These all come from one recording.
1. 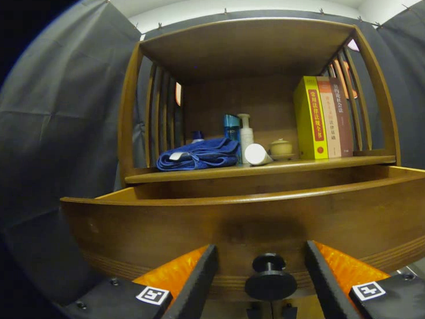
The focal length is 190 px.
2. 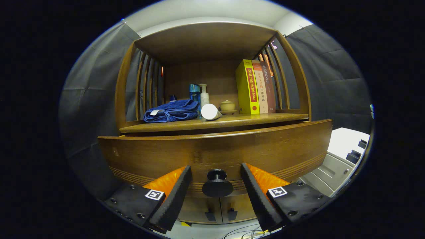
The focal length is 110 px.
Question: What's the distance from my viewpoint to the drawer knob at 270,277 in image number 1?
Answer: Roughly 10.0 cm.

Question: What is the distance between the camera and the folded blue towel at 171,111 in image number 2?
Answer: Close to 32.1 cm.

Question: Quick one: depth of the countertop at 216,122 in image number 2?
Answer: The countertop at 216,122 in image number 2 sits about 23.4 cm away.

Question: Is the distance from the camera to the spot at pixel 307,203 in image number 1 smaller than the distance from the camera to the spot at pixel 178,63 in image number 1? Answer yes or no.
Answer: Yes.

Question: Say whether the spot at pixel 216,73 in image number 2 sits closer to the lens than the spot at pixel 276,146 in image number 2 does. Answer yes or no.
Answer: No.

